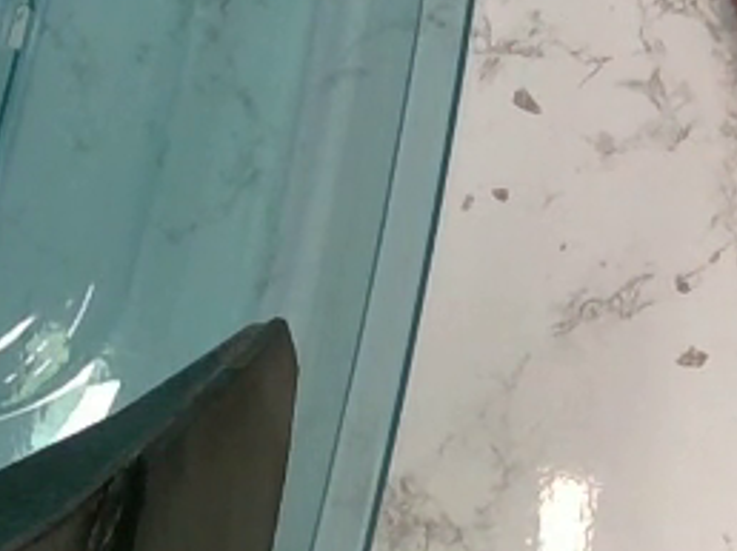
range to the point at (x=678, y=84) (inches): 15.1
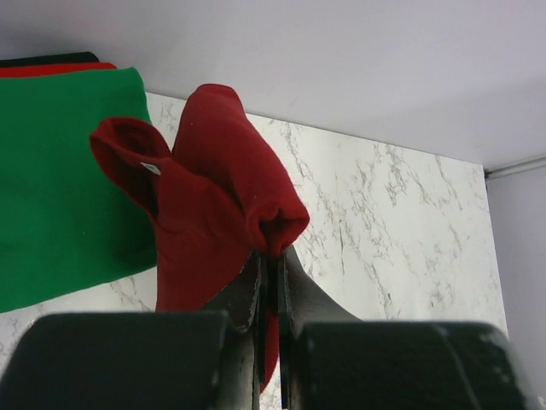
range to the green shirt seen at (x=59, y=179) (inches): 12.2
